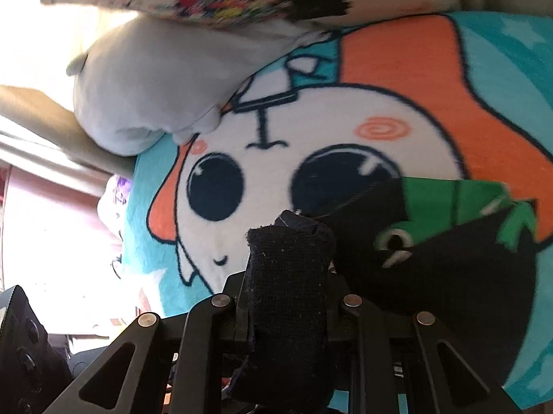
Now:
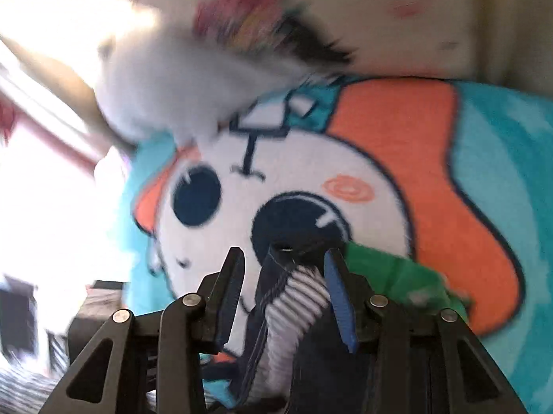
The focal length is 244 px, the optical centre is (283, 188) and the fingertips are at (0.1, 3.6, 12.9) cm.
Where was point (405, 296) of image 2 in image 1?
[477, 213]
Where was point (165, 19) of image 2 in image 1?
[143, 9]
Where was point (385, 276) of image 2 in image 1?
[449, 201]
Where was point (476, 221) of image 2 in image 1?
[512, 132]
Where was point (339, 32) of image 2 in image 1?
out of view
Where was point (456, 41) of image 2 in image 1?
out of view
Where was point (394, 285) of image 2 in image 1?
[459, 207]
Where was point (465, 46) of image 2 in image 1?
out of view
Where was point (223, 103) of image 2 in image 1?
[221, 84]
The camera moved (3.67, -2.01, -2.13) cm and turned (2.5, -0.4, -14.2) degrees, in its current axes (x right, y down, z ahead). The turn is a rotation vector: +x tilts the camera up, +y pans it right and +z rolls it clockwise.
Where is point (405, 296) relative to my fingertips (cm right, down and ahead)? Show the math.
Match in image 1: (477, 213)
Lens distortion: too large to triangulate
Estimated depth ~ 14.8 cm
Right of the camera ~ 8.9 cm
Down from the camera ~ 7.8 cm
Offset = (right, down, depth) - fingertips = (8.9, 7.8, 14.8) - (0.1, 3.6, 12.9) = (8.8, 4.2, 1.9) cm
Between the fingers? no
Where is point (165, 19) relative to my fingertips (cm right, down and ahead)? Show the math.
Match in image 1: (143, 9)
Lens distortion: too large to triangulate
Estimated depth ~ 17.9 cm
Right of the camera ~ -11.8 cm
Down from the camera ~ -17.1 cm
Offset = (right, down, depth) - fingertips = (-11.8, -17.1, 17.9) - (0.1, 3.6, 12.9) = (-11.9, -20.7, 5.0) cm
Between the fingers? no
